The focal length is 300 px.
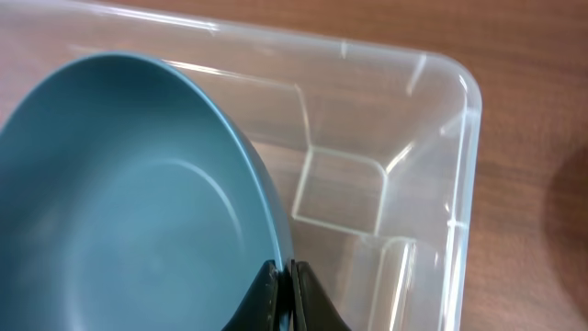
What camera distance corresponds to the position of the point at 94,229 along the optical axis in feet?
0.596

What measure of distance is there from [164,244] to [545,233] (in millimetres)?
294

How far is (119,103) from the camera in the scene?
0.162 meters

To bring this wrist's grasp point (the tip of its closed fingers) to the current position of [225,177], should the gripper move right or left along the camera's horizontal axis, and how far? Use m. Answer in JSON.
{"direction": "left", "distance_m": 0.034}

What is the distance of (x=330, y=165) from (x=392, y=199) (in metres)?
0.063

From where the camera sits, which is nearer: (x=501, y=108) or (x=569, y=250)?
(x=569, y=250)

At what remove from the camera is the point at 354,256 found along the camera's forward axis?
0.825ft

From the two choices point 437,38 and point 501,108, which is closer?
point 501,108

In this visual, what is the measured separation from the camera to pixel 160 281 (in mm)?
165

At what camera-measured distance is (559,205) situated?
25.2 centimetres

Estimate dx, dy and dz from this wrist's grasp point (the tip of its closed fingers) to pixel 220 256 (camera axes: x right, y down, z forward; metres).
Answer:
(-0.036, 0.013, 0.058)

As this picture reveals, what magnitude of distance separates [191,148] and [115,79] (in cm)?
5.1

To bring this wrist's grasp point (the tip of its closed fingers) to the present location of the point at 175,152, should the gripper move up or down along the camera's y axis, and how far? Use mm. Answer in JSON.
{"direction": "up", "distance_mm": 42}

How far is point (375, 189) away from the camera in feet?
0.877

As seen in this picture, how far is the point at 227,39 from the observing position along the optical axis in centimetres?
17.1

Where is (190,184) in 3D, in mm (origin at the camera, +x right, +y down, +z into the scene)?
(-56, 11, 166)

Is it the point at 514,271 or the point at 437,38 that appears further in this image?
the point at 437,38

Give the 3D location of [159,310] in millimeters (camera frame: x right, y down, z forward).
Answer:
(-73, 81, 163)

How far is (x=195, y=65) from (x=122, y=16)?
49 millimetres

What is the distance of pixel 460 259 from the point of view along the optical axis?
0.240 meters

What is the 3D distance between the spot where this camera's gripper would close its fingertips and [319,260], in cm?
16.6

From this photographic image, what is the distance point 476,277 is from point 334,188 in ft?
0.441

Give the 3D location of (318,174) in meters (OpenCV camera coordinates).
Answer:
(0.025, 0.009, 0.275)

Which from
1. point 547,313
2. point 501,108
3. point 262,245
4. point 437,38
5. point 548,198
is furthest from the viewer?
point 437,38

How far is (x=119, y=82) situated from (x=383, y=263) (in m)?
0.229

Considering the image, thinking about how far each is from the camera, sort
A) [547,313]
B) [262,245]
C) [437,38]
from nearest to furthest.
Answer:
1. [262,245]
2. [547,313]
3. [437,38]

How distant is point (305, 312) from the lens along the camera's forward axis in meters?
0.061
